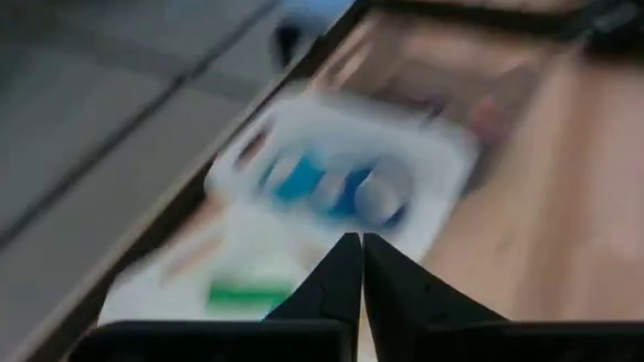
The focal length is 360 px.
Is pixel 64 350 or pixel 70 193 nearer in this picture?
pixel 64 350

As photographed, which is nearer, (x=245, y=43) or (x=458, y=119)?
(x=458, y=119)

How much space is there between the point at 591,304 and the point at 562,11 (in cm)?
39.0

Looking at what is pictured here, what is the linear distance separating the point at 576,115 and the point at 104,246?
60.23 inches

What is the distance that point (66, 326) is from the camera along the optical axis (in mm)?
303

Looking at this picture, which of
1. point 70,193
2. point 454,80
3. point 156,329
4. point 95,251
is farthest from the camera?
point 70,193

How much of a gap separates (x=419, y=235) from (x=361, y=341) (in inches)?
4.05

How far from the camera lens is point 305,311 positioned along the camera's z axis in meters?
0.060

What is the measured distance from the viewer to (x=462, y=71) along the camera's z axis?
408 mm

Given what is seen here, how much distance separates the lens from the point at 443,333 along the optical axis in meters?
0.051

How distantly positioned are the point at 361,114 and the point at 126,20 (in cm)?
266.3

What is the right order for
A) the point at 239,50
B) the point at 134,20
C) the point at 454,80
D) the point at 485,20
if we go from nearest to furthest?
the point at 454,80
the point at 485,20
the point at 239,50
the point at 134,20

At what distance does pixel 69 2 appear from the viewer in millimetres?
2668

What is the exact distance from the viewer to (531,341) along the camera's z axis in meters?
0.035

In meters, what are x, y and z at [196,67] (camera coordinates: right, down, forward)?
(-0.694, -0.625, 1.992)

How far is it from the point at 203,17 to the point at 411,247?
2.439m

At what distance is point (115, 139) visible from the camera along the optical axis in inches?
68.29

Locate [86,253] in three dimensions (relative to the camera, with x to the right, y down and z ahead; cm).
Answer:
(-89.9, 27.7, 137.3)

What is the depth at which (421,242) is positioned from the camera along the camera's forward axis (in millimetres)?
310

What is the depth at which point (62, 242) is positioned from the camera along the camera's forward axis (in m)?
1.424

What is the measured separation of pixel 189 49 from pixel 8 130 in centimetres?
102.9

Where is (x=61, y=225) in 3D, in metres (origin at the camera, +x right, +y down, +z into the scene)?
(-1.068, 0.184, 1.474)

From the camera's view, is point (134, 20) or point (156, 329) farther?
point (134, 20)
